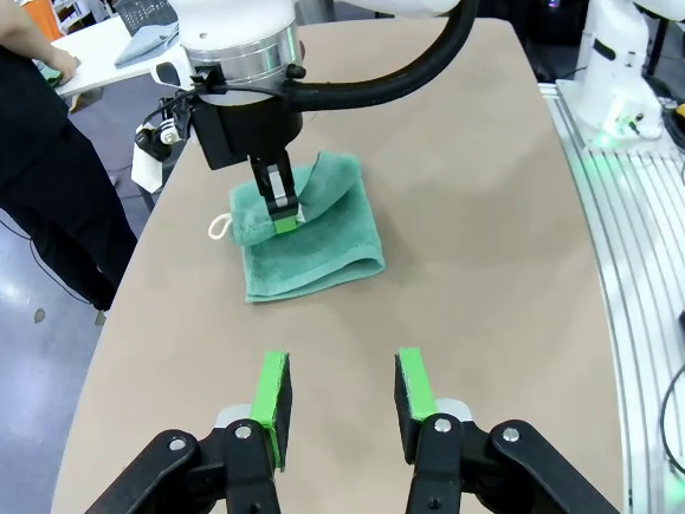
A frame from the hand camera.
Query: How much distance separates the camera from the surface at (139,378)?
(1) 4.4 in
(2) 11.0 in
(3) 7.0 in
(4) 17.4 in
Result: 4
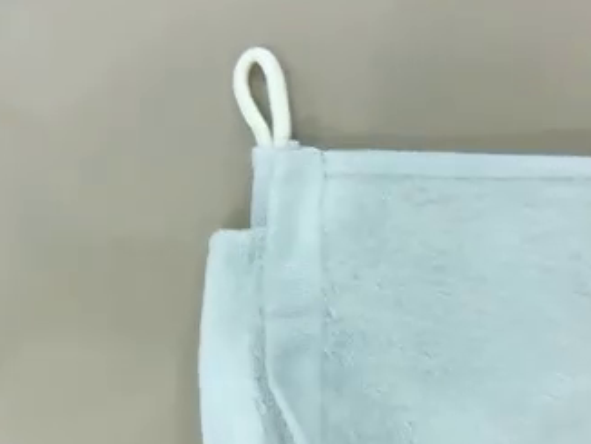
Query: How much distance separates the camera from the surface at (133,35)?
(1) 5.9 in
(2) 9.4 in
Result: 2
